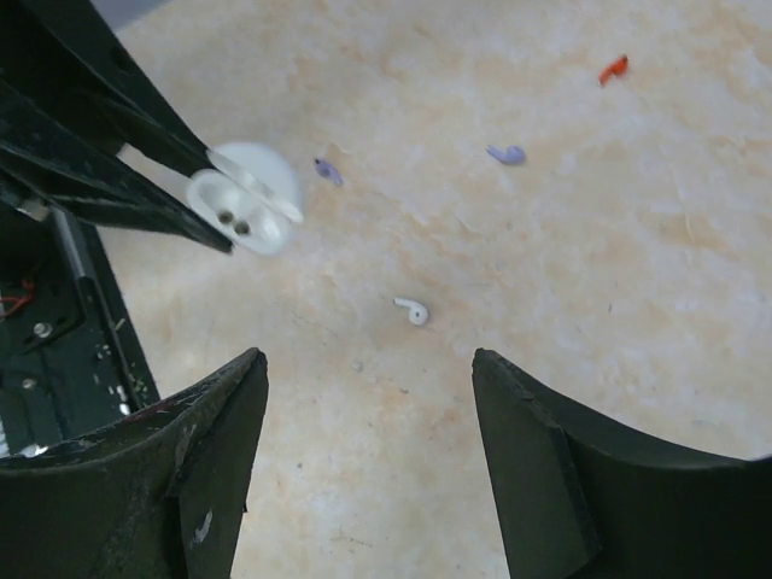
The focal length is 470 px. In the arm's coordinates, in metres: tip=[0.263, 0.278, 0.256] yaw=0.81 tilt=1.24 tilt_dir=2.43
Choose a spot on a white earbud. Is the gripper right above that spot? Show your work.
White earbud: pixel (419, 314)
Going straight down, the gripper lands at: (418, 425)
Error right in the image ≈ 0.003 m
Error up in the image ≈ 0.088 m
Image right, in the arm's axes = (cos(yaw), sin(yaw)) = (cos(0.81), sin(0.81)) = (0.689, 0.724)
Image up, in the arm's axes = (-sin(yaw), cos(yaw)) = (-0.724, 0.689)
Move = error right × image right + error up × image up = 0.003 × (0.689, 0.724) + 0.088 × (-0.724, 0.689) = (-0.062, 0.063) m
Goal = tip + move = (0.263, 0.278) + (-0.062, 0.063) = (0.201, 0.341) m
Distance to move = √((-0.062)² + 0.063²) = 0.088 m
Lined up (within 0.02 m)? 0.088 ≥ 0.02, so no
